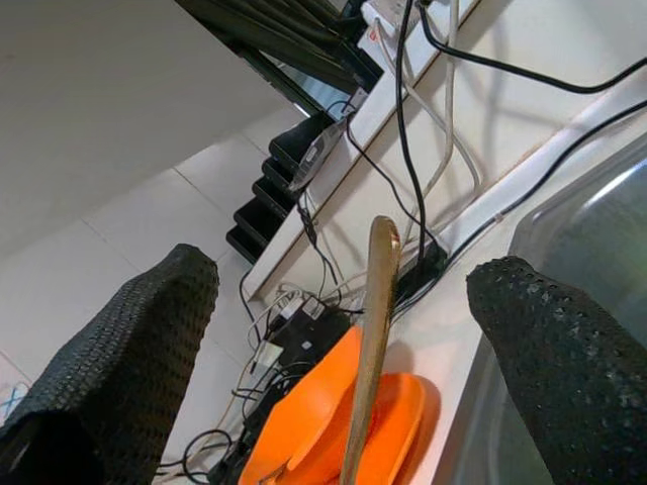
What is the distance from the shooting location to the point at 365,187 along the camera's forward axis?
0.646 metres

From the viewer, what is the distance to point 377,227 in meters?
0.113

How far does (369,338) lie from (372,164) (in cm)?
47.6

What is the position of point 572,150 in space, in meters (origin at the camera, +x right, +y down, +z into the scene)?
(0.283, -0.100, 0.460)

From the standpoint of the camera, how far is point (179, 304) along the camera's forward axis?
0.080 m

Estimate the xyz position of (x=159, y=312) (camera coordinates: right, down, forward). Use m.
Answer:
(-0.030, 0.014, 0.073)

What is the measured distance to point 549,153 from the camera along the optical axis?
1.576 ft

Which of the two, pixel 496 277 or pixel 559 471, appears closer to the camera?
pixel 559 471

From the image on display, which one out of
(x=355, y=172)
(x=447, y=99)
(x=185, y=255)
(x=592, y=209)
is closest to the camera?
(x=185, y=255)

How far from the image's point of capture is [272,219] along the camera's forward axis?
901mm

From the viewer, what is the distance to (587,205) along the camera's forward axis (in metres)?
0.377

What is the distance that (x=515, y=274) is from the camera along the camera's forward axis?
8.5 centimetres

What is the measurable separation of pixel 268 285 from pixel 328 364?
470 millimetres

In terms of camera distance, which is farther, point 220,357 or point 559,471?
point 220,357

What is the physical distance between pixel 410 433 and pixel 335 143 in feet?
1.330

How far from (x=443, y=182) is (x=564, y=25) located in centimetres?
22.7

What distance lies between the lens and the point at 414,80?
49.0 centimetres

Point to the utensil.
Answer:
(371, 334)
